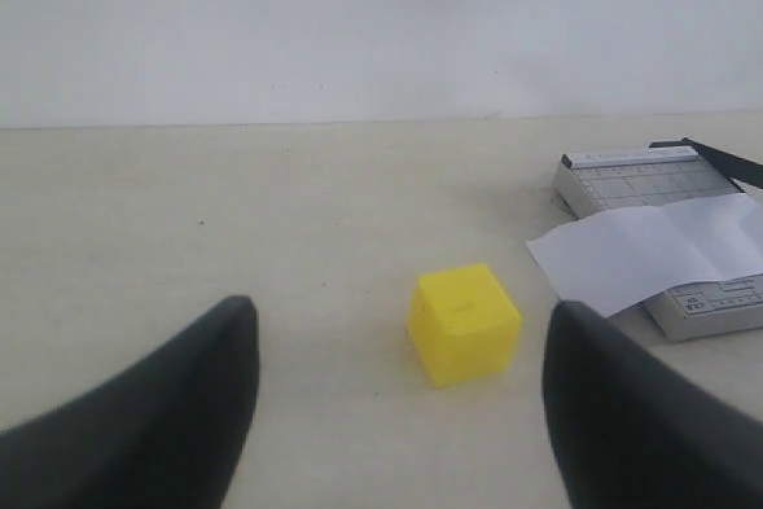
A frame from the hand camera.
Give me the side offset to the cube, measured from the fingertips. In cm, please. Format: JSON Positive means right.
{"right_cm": 4.6}
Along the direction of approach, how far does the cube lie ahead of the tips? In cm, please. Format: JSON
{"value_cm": 28.4}
